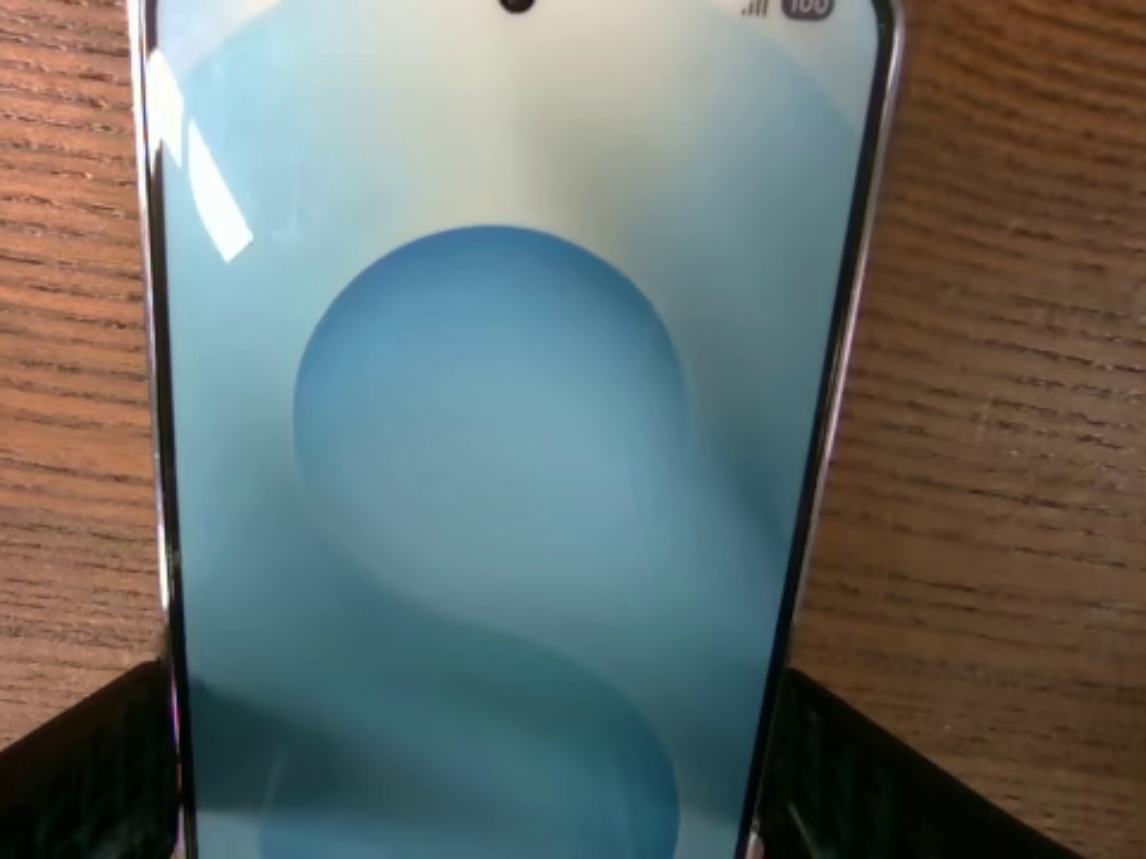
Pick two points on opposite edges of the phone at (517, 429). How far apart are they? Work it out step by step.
Physical size ≈ 7.6 cm
Endpoints: (156, 429), (832, 429)
Apparent size = 832 - 156 = 676 px
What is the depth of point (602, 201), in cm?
7.9
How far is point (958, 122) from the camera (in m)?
0.081
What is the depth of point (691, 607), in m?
0.090
